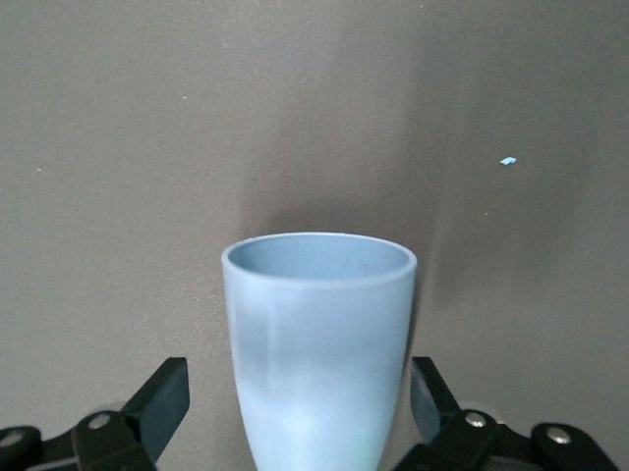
> From the camera, how far is the spot at pixel (293, 440)?
14.4 centimetres
> Which is the more distant of the spot at pixel (156, 321) and the cup seen at (316, 343)?
the spot at pixel (156, 321)
> hey which is further back, the spot at pixel (391, 364) or the spot at pixel (207, 263)
the spot at pixel (207, 263)
> depth from camera for the spot at pixel (611, 88)
18.7 centimetres
> Is it more than 30 centimetres from the camera to the spot at pixel (578, 66)? Write 1 for yes and 0 for no.
0
